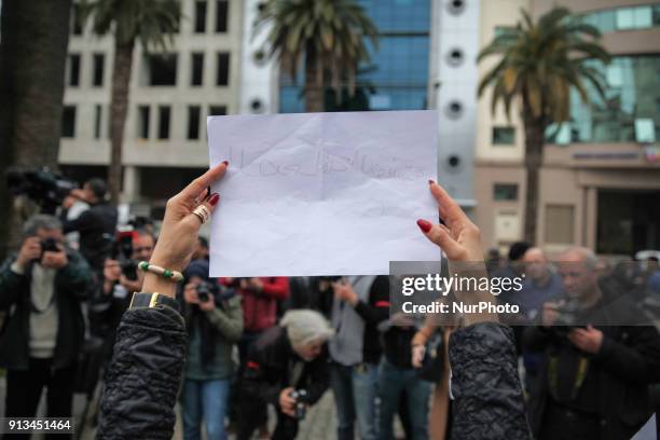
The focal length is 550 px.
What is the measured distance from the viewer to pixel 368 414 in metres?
4.64

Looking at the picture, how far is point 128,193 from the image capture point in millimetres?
35125

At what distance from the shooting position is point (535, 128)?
2089 centimetres

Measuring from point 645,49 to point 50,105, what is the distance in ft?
101

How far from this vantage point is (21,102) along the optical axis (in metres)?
6.38

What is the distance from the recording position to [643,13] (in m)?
28.8

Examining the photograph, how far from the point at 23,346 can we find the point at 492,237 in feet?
95.4

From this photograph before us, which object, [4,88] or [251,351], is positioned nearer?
[251,351]

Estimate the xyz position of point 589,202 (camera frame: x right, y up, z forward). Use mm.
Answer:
(14572, 1000, 30984)

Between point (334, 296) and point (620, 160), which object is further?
point (620, 160)

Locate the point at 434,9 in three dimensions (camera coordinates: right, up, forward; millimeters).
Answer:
(6163, 12485, 32656)

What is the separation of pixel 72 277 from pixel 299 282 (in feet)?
9.72

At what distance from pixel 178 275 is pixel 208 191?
1.04ft

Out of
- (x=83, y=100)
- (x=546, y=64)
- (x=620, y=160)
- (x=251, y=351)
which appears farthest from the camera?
(x=83, y=100)

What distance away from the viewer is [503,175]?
31250 millimetres

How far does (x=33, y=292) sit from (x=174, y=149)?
3205 centimetres

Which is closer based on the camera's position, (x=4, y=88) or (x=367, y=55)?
(x=4, y=88)

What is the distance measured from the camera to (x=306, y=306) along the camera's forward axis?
6.36 m

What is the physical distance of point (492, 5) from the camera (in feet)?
104

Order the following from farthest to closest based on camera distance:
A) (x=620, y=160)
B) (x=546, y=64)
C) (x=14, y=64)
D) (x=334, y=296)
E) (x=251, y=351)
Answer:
(x=620, y=160) → (x=546, y=64) → (x=14, y=64) → (x=334, y=296) → (x=251, y=351)

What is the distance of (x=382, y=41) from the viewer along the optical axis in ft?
107

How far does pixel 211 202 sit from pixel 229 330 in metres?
2.72

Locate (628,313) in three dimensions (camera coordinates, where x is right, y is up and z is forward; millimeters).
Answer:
(1128, -353, 2086)
